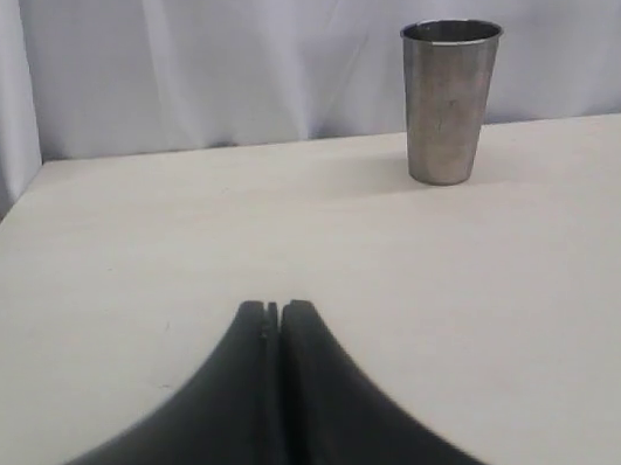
**Question:** Determine the additional camera distance of the point at (538,39) over the point at (88,425). Report lengths in inches. Return JSON.
**Answer:** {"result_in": 12}

**Question:** Determine the additional camera distance of the point at (573,80) over the point at (482,80). Report lengths in inches. Return JSON.
**Answer:** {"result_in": 7}

**Question:** Determine the additional camera distance of the point at (384,5) over the point at (444,380). Report lengths in inches. Return JSON.
**Answer:** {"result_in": 10}

**Question:** Estimate the distance between the camera and the point at (256,96). Report lengths in inches. Return JSON.
**Answer:** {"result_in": 26}

**Question:** In the actual world, the point at (573,80) is how far from the point at (88,425) (inches)? Return JSON.
**Answer:** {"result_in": 25}

